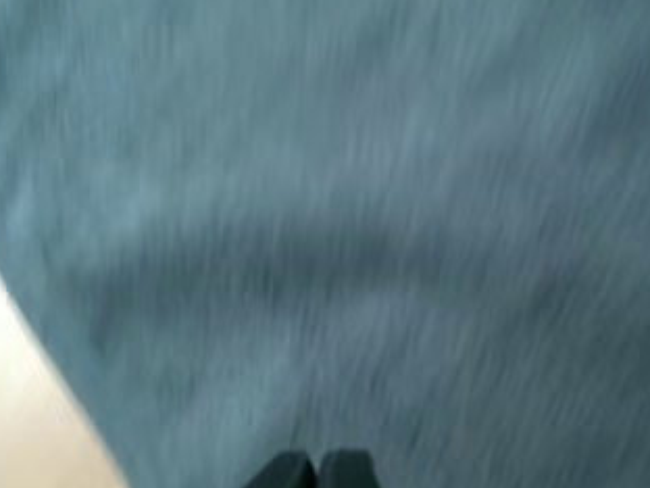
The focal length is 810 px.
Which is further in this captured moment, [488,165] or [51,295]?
[51,295]

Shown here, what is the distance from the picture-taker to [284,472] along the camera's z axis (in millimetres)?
105

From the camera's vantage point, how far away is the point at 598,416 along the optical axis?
0.16m

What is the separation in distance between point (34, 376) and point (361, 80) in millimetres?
131

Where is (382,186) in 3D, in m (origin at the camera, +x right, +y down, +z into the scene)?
(0.014, -0.014, 0.194)

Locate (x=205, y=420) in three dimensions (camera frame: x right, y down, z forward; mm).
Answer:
(-30, 45, 208)

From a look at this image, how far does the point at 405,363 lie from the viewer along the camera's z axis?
0.595 feet

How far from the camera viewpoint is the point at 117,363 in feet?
0.75

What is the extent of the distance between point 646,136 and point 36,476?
193 mm

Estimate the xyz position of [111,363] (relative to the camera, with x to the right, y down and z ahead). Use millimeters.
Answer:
(-58, 33, 229)

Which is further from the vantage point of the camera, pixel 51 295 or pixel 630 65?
pixel 51 295

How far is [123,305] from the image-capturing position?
227 millimetres

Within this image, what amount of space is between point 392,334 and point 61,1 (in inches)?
6.13

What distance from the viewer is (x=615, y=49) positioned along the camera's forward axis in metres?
0.17

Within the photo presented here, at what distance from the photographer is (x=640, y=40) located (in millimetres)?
165

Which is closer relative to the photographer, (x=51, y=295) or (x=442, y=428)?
(x=442, y=428)

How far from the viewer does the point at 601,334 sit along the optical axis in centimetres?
15.8

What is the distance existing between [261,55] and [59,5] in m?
0.08

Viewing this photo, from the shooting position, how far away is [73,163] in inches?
9.71

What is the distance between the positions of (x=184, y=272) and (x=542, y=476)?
0.10 meters

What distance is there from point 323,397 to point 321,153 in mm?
59
